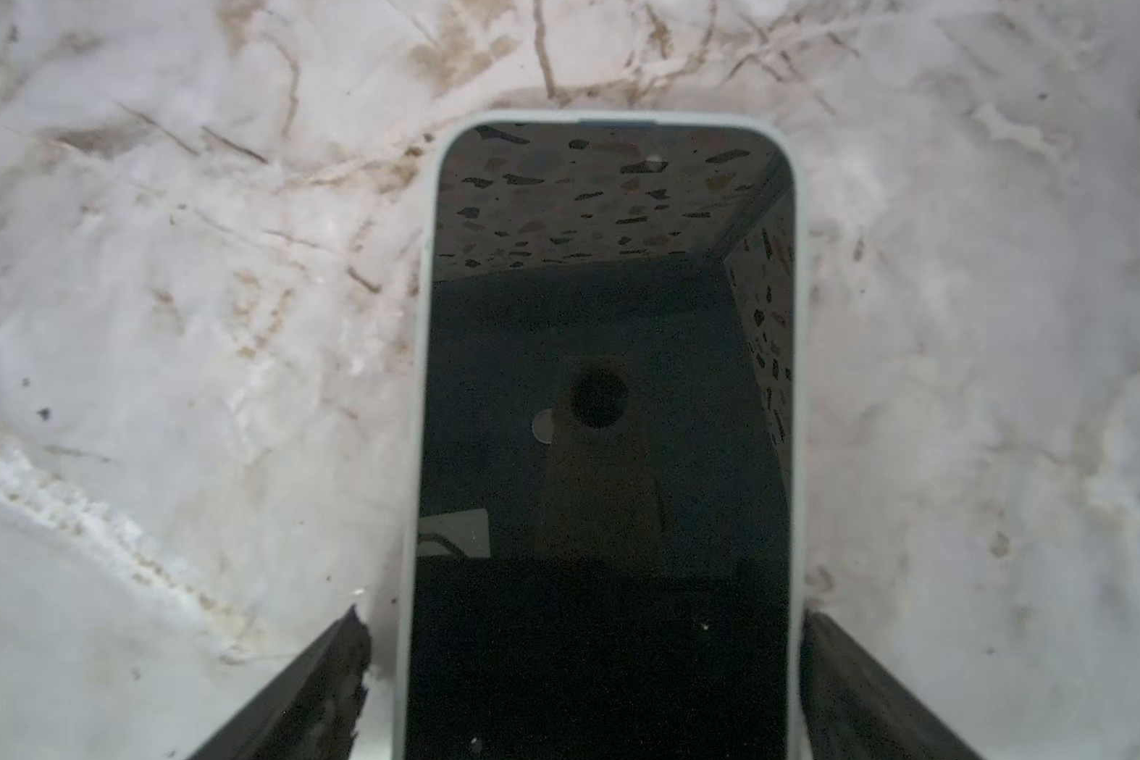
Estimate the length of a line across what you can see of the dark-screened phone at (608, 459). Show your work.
Actual span ≈ 7.1 cm
Opposite edges: (422, 459), (791, 460)
Span in the image = √((791 - 422)² + (460 - 459)²) = 369 px
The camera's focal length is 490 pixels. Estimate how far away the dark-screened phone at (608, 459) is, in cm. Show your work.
Depth = focal length · actual span / span in the image = 490 · 7.1 / 369 = 9.4 cm
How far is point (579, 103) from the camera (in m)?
0.108
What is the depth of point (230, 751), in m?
0.063
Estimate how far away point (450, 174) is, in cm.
9.8
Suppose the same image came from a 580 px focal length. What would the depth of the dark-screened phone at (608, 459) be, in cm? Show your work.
Depth = focal length · actual span / span in the image = 580 · 7.1 / 369 = 11.2 cm
